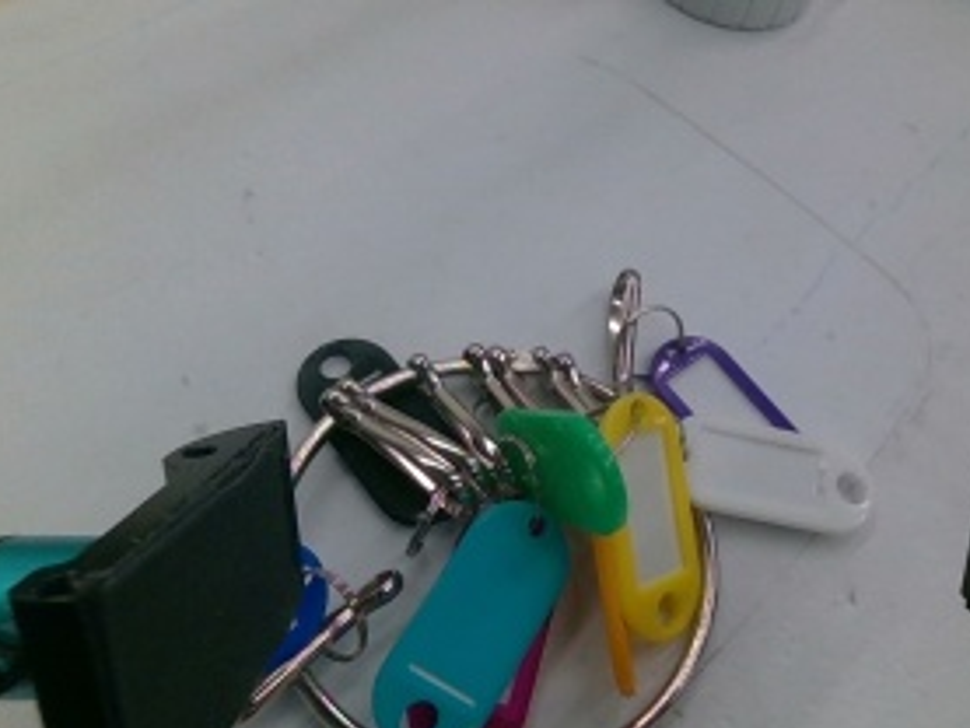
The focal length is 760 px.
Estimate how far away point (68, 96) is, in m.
0.187
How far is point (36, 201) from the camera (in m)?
0.172
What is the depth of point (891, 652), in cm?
15.3
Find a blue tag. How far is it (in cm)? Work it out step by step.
Pixel: (449, 666)
Endpoints: (425, 602), (520, 662)
Size in pixels = sqrt((520 - 425)^2 + (662 - 602)^2) = 112 px
Physical size: about 1.9 cm
Depth = focal length * physical size / size in pixels = 760 * 1.9 / 112 = 12.9 cm
